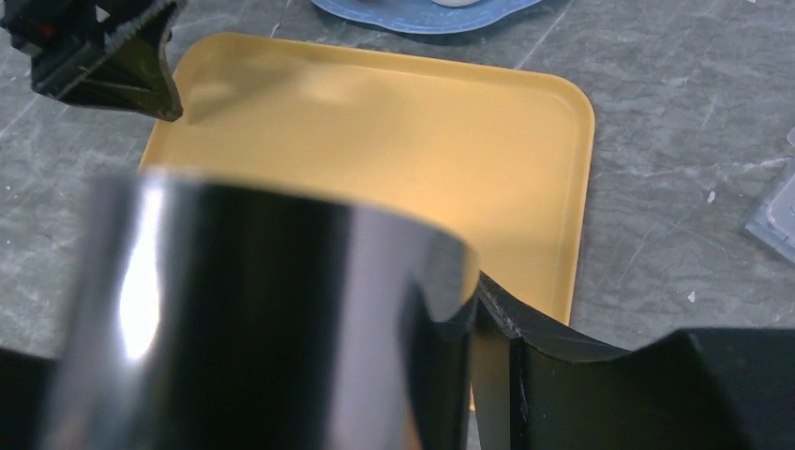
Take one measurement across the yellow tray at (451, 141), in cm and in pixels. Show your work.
Real size ≈ 32.2 cm
Opposite edges: (182, 59), (583, 208)
Size in pixels = √((583 - 182)² + (208 - 59)²) = 428 px
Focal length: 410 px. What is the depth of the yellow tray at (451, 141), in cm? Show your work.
Distance from the camera = focal length × real size / size in pixels = 410 × 32.2 / 428 = 30.8 cm
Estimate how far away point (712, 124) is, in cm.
27.0
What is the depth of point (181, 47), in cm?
33.0
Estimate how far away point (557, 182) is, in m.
0.271
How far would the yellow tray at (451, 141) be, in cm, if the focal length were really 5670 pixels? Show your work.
Distance from the camera = focal length × real size / size in pixels = 5670 × 32.2 / 428 = 426.6 cm
